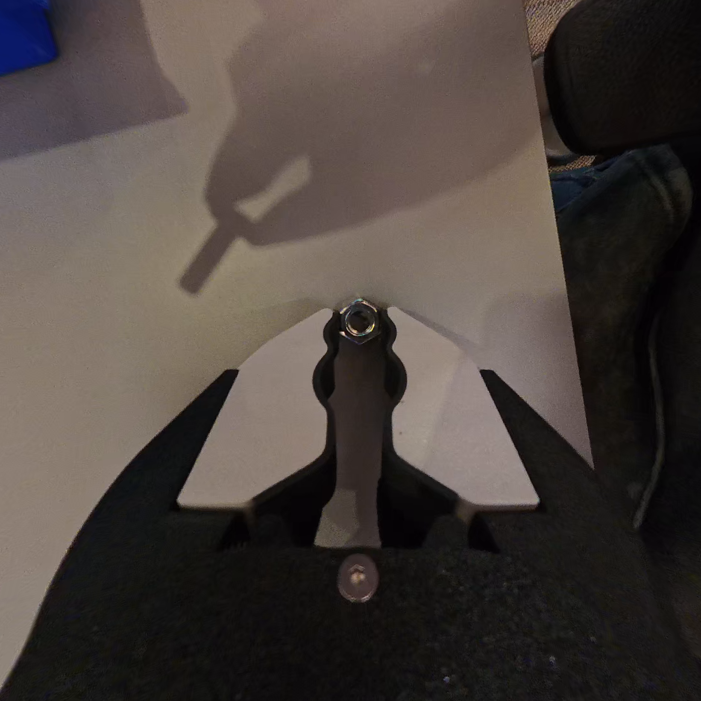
Question: Measure the straight-line distance from the black chair at (663, 61) to the small silver hex nut at (358, 323). Measure in inches. Round it. Just the number.
Answer: 7

Question: Find out if the grey table at (86, 327) is farther than 20 inches from the camera
Answer: no

Question: Compared with the small silver hex nut at (358, 323), is the surface at (67, 651) farther from the camera?
Answer: no

Question: In this photo, does the surface at (344, 23) lie less than 10 inches from the point the shot was taken from?
Answer: yes

Question: Which is further off, the black chair at (663, 61) or the surface at (644, 165)?
Answer: surface at (644, 165)

